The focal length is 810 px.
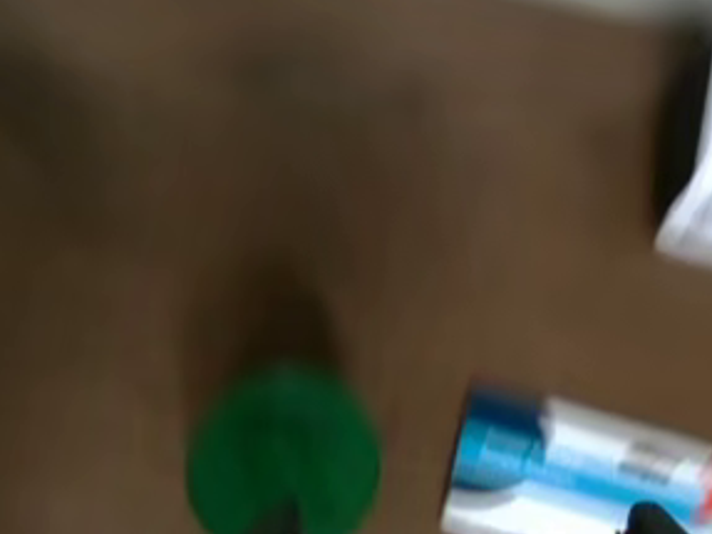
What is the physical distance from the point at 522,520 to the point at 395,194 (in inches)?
7.19

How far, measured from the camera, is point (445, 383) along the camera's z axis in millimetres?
405

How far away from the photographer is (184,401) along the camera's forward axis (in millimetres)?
382

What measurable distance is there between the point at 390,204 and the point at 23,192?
0.182 m

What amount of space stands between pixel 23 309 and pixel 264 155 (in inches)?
5.50

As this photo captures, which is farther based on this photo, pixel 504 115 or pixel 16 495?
pixel 504 115

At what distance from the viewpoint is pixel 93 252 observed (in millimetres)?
406

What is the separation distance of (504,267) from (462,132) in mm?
85

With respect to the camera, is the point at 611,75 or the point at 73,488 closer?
the point at 73,488

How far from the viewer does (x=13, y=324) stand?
15.18 inches

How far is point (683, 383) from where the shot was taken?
42.5 centimetres

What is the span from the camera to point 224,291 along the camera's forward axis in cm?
40.7

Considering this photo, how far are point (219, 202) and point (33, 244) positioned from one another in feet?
0.291

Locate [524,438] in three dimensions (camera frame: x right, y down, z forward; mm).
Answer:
(85, 85, 395)

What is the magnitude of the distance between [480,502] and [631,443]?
0.090 metres

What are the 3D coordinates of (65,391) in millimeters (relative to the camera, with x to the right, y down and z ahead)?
(-127, 55, 377)

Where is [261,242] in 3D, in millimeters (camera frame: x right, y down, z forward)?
(-46, -13, 421)

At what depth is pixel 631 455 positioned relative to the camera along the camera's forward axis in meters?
0.401

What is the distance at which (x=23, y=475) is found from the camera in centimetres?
36.0

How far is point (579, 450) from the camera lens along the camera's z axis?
397mm
